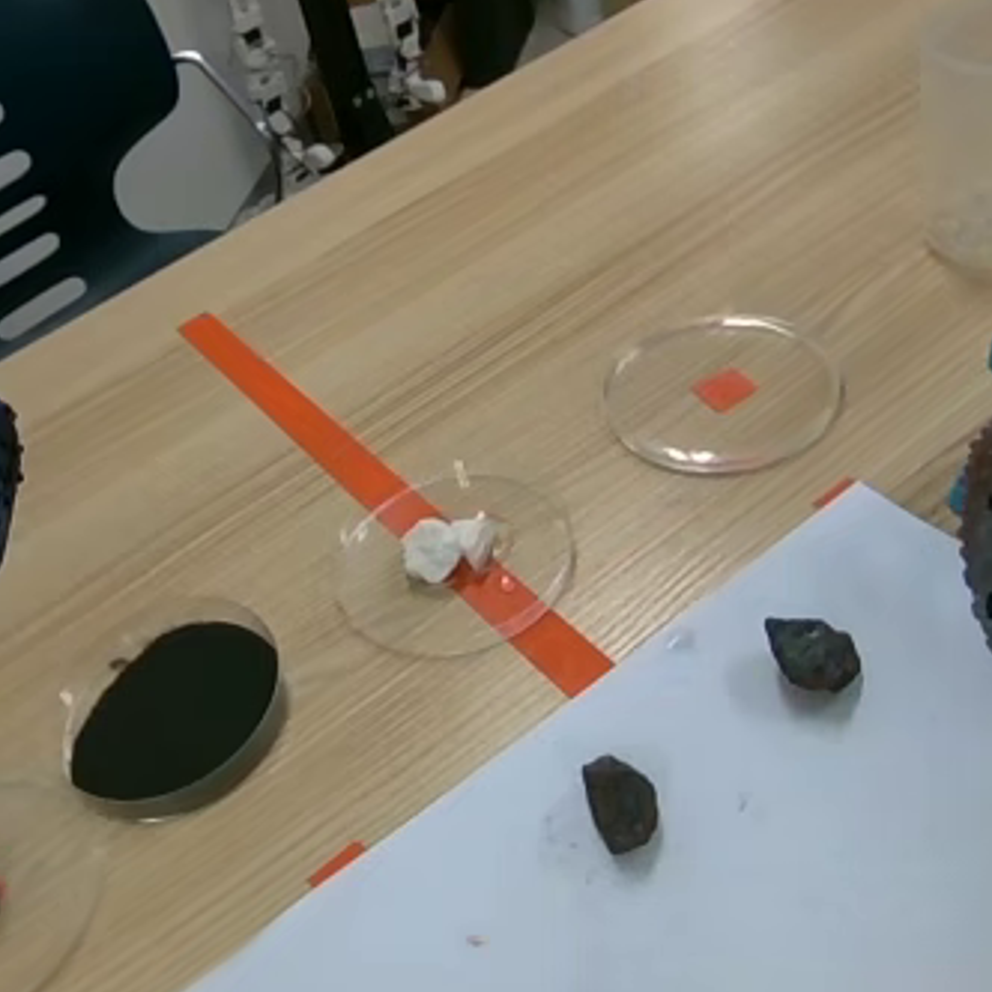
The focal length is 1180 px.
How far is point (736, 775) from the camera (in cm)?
35.3
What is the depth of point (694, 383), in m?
0.490
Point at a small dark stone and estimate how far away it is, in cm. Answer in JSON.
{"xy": [622, 799], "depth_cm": 33.9}
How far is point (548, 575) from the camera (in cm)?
43.2
